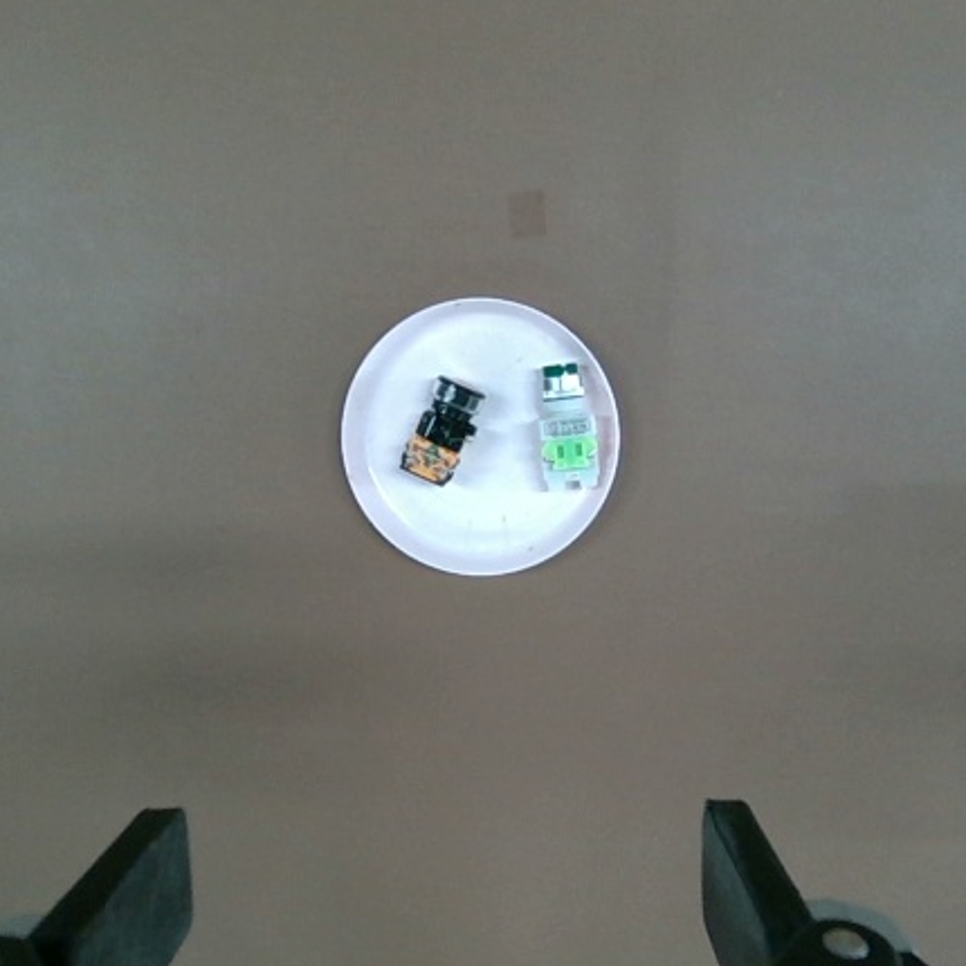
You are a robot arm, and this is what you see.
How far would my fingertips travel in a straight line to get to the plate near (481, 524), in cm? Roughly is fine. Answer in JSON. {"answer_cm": 44}
